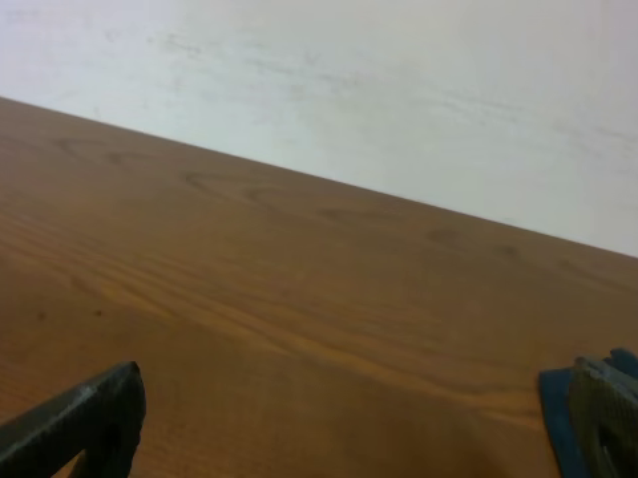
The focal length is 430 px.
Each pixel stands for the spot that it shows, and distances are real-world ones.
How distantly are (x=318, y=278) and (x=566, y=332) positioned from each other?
24.3cm

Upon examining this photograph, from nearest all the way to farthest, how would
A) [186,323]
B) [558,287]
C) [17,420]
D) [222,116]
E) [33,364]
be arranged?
[17,420], [33,364], [186,323], [558,287], [222,116]

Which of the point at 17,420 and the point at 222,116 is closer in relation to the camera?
the point at 17,420

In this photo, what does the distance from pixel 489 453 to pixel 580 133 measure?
0.405 m

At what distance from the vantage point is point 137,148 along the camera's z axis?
640 millimetres

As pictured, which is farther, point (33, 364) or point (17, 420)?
point (33, 364)

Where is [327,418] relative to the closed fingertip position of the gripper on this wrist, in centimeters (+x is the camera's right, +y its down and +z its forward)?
(-0.1, 8.5, 19.2)

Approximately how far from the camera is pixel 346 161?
607mm

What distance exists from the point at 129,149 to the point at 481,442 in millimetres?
578

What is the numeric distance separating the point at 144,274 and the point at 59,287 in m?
0.064

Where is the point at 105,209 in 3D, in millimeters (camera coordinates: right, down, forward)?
(-229, -32, 483)

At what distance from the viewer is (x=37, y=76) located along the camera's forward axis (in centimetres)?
70.9

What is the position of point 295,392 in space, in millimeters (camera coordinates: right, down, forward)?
(-16, 107, 303)

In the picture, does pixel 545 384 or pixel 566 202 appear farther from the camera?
pixel 566 202

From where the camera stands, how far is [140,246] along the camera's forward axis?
1.417 feet

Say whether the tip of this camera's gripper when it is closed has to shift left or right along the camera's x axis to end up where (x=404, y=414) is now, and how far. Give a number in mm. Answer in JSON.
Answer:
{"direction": "right", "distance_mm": 53}

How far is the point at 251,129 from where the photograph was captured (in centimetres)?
63.3

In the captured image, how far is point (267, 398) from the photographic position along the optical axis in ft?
0.969

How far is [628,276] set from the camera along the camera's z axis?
499 mm

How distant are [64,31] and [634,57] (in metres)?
0.760

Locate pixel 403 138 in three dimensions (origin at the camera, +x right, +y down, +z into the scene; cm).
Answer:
(11.3, -13.4, 56.8)

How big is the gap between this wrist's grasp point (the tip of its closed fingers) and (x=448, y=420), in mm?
236

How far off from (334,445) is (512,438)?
125 millimetres

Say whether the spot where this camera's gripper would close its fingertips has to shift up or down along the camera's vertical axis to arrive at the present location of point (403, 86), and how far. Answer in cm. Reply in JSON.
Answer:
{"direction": "up", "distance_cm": 22.7}

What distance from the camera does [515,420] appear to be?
0.986 ft

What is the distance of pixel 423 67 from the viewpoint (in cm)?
52.1

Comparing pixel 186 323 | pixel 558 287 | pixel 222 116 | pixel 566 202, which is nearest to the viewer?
pixel 186 323
